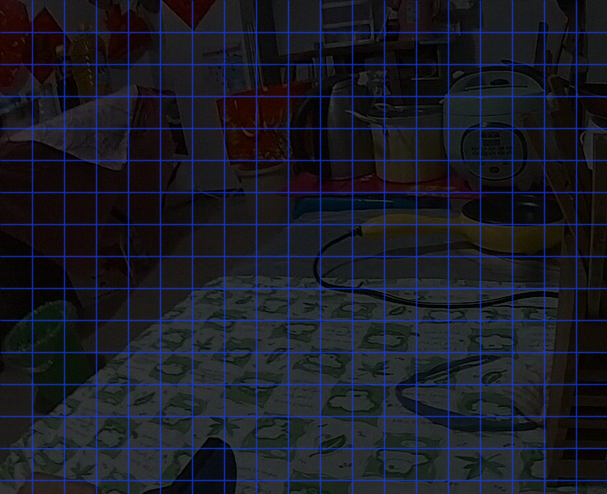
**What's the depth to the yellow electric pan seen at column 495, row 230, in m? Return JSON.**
{"answer_m": 0.54}

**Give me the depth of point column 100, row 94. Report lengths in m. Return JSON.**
{"answer_m": 1.60}

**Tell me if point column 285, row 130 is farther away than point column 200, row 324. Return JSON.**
{"answer": true}

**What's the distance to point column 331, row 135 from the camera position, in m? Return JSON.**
{"answer_m": 0.97}

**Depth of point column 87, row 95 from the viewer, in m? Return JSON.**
{"answer_m": 1.56}

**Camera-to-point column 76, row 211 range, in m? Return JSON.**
{"answer_m": 1.47}

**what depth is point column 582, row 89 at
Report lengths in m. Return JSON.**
{"answer_m": 0.72}

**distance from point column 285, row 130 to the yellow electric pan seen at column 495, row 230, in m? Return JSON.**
{"answer_m": 1.48}

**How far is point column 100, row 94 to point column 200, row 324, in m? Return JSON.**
{"answer_m": 1.47}

